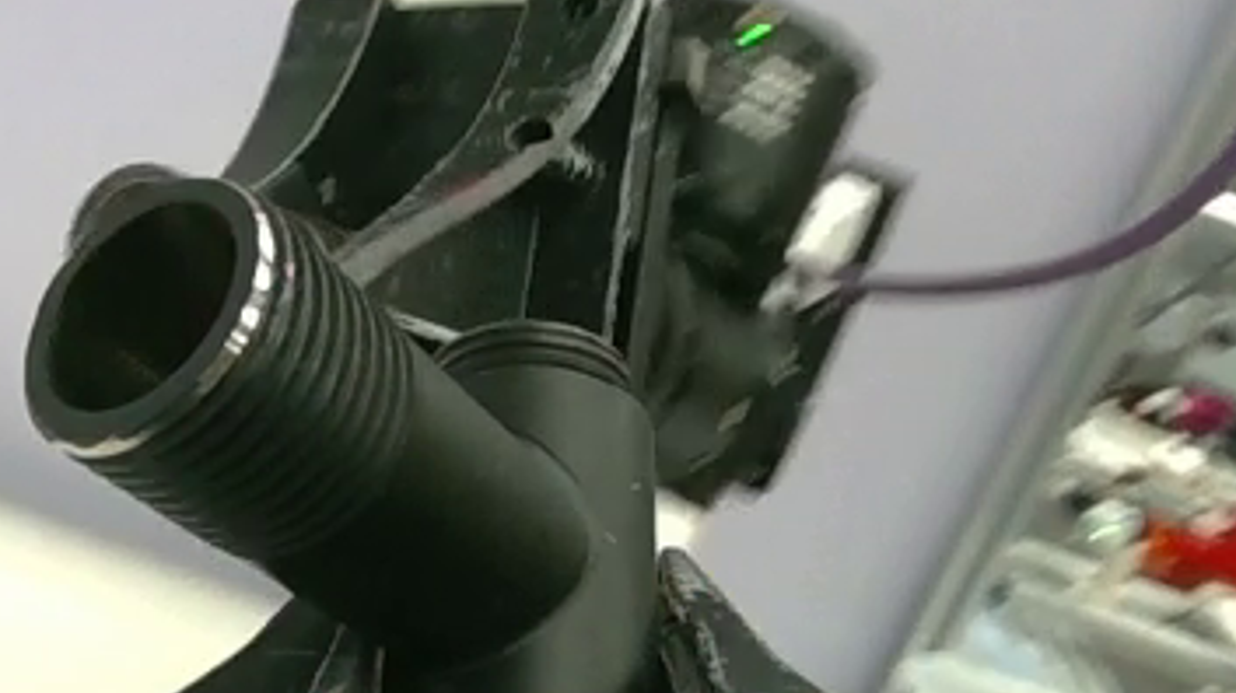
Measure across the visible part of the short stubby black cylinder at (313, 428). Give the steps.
Actual size ≈ 1.8 cm
Edge pixels: (234, 555), (386, 315)
Apparent size = √((386 - 234)² + (555 - 315)²) = 284 px
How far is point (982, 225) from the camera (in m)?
0.781
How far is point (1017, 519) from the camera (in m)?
0.828
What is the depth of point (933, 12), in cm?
74.6
